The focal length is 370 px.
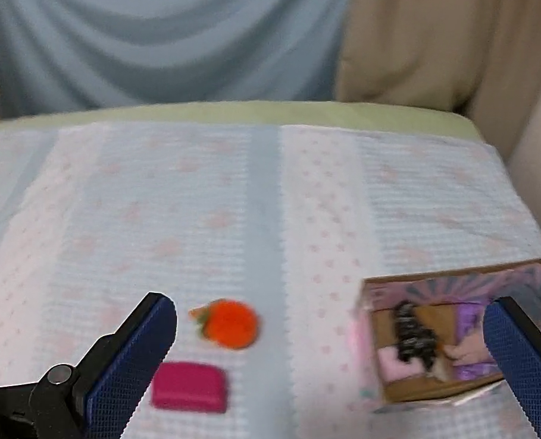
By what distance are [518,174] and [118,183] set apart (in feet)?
3.50

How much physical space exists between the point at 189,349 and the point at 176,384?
0.245 feet

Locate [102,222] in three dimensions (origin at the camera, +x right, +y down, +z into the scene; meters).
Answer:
(-0.329, 0.009, 0.660)

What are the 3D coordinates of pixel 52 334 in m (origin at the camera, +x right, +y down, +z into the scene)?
(-0.369, 0.191, 0.510)

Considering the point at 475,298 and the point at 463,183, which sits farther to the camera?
the point at 463,183

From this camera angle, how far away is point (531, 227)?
0.63m

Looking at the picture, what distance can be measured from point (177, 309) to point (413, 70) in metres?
0.78

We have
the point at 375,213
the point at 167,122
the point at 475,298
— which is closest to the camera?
the point at 475,298

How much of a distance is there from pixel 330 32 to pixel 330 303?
81.3 cm

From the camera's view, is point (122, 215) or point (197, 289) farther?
point (122, 215)

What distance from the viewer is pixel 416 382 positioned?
0.46 m

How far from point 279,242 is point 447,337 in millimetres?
319

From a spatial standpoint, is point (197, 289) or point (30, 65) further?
point (30, 65)

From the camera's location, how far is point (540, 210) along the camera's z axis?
80.6 centimetres

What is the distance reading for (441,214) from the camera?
2.176 ft

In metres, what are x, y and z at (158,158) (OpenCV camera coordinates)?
(-0.247, -0.128, 0.770)

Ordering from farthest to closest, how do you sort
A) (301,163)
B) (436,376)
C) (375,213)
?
1. (301,163)
2. (375,213)
3. (436,376)

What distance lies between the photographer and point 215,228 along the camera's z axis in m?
0.66

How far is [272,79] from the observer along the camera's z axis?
110.6cm

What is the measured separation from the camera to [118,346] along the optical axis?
8.6 cm

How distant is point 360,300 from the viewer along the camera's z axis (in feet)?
1.55

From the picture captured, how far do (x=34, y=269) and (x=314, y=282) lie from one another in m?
0.52

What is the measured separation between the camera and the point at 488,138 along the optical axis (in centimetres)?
91.4
